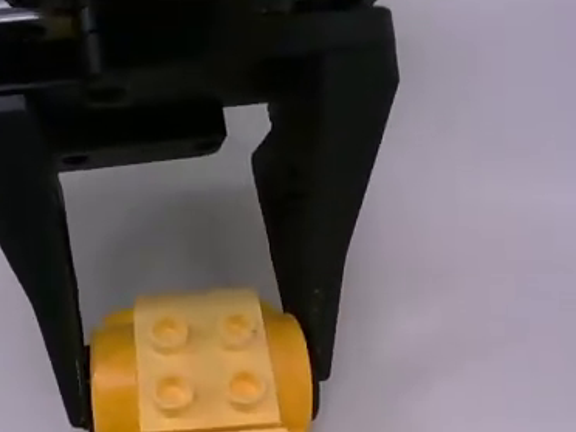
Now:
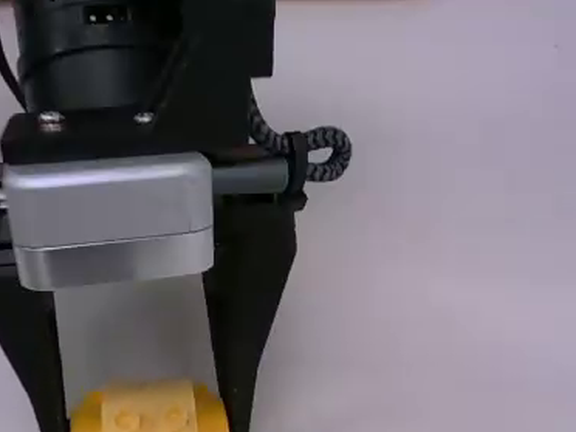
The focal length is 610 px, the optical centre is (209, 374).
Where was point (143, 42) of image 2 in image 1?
out of view
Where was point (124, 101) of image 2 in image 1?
out of view
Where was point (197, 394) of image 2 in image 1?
[263, 304]
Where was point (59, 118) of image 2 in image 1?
moved
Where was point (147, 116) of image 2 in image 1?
moved
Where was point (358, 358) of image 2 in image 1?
[456, 270]
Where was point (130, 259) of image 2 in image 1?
moved
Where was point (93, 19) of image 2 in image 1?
moved
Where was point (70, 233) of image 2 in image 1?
out of view
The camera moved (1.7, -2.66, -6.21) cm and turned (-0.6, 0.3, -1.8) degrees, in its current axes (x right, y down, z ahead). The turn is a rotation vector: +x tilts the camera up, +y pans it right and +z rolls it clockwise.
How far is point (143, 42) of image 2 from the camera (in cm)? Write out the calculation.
Same point in image 1: out of view, so can't triangulate
Estimated depth ≈ 15.3 cm
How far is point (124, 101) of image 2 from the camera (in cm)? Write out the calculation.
Same point in image 1: out of view, so can't triangulate
Estimated depth ≈ 15.3 cm
